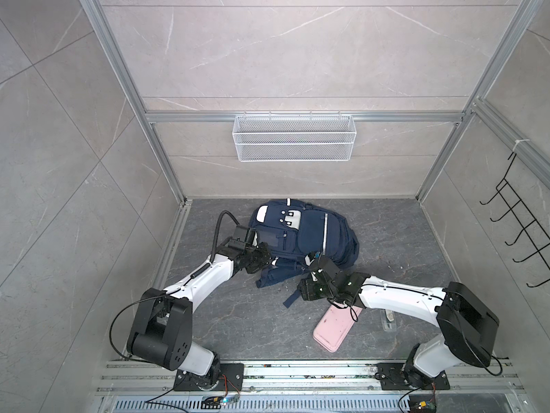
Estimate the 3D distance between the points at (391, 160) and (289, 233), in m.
0.56
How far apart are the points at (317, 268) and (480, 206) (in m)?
0.62
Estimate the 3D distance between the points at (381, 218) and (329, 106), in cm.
55.1
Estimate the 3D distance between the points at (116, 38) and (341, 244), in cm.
100.4
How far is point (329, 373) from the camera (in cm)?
76.4
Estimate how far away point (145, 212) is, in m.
0.96
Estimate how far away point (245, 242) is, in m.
0.71
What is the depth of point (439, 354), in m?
0.55
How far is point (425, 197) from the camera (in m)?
1.25
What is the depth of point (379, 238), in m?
1.09
